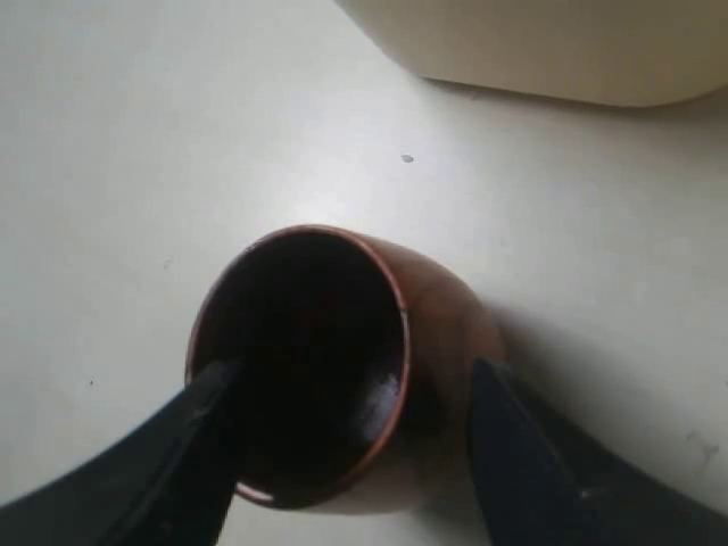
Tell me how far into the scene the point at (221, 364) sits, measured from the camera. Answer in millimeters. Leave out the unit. 113
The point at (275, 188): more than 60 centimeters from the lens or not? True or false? False.
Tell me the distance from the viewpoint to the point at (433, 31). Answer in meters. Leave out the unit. 0.182
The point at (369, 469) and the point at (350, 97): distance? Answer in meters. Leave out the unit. 0.178
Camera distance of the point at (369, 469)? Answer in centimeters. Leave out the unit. 11.6
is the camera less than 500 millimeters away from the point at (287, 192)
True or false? True.
